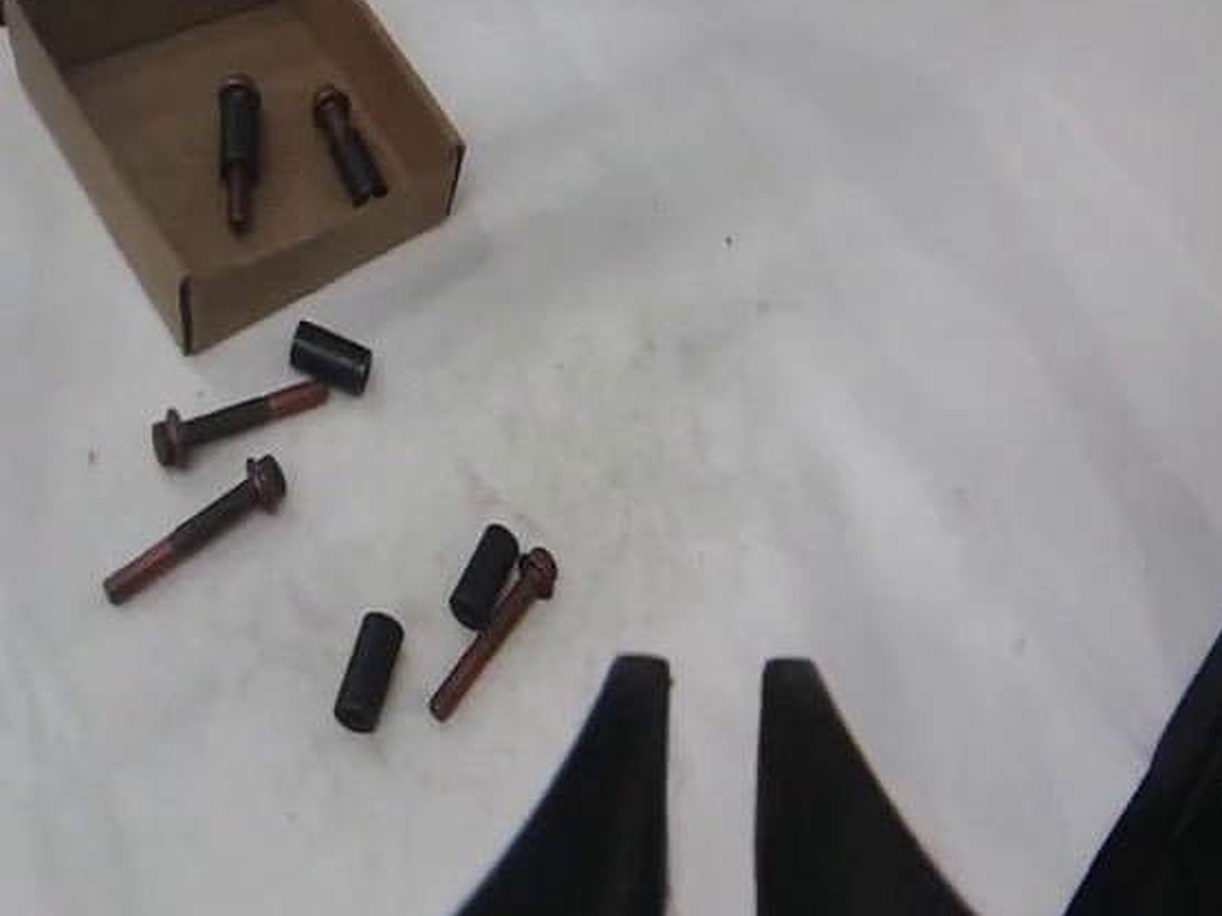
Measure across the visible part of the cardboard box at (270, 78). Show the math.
Physical size: about 14.8 cm
Opposite edges: (87, 188), (374, 16)
Size in pixels = sqrt((374 - 87)^2 + (188 - 16)^2) = 335 px
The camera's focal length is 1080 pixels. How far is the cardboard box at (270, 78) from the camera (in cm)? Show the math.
Distance = focal length * physical size / size in pixels = 1080 * 14.8 / 335 = 47.7 cm
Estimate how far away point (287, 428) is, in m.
0.432
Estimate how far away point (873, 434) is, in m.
0.535
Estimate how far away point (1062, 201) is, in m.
0.679
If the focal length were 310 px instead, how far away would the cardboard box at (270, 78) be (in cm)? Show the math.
Distance = focal length * physical size / size in pixels = 310 * 14.8 / 335 = 13.7 cm
